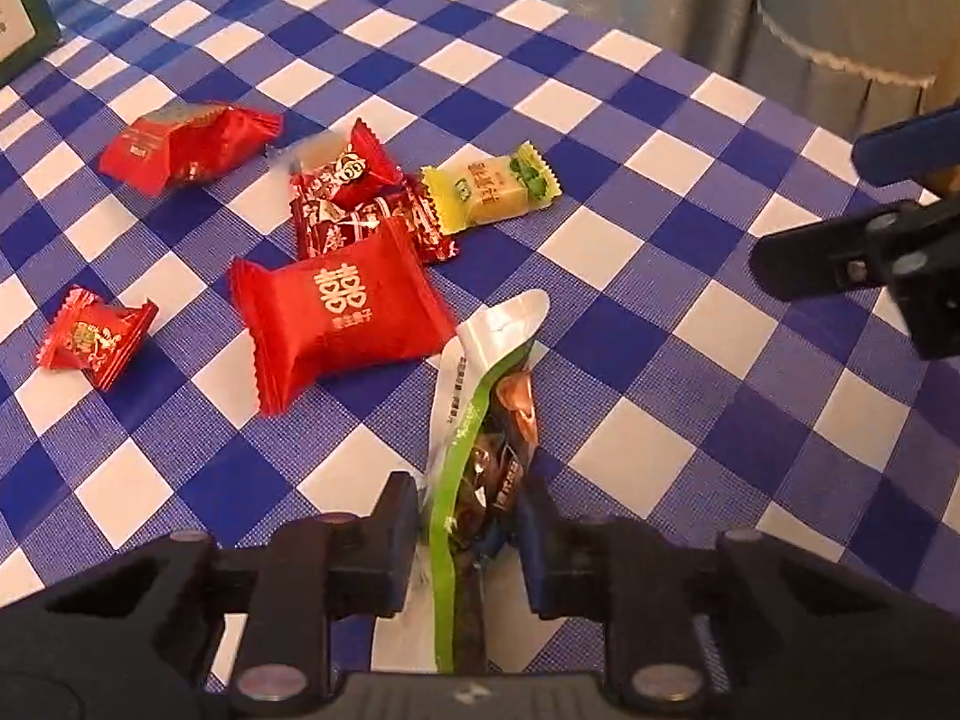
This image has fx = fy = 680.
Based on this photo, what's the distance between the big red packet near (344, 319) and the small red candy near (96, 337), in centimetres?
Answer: 8.8 centimetres
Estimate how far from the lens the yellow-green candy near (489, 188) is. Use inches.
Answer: 9.2 inches
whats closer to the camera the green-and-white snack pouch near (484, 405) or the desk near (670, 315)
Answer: the green-and-white snack pouch
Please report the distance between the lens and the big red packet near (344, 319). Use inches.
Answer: 7.5 inches
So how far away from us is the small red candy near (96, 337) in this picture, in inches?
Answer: 7.8 inches
